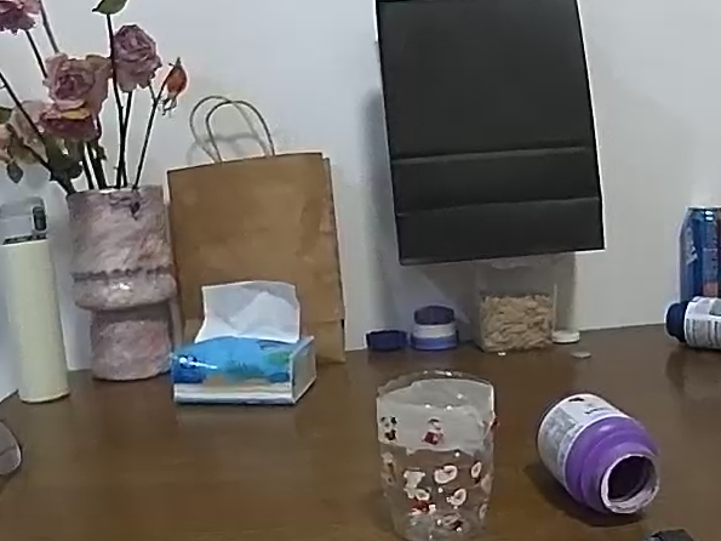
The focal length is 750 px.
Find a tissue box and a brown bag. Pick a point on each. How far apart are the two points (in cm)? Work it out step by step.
Tissue box: pixel (217, 368), depth ≈ 77.0 cm
Brown bag: pixel (244, 220), depth ≈ 94.3 cm
Offset across the image ≈ 17.6 cm
Depth offset = 94.3 - 77.0 = 17.3 cm
Straight-line distance = √(offset across the image² + depth offset²) = √(17.6² + 17.3²) = 24.7 cm
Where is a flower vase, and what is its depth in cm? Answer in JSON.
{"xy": [122, 252], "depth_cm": 88.4}
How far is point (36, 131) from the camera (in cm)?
86.9
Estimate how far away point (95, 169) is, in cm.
88.0
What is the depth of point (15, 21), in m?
0.73
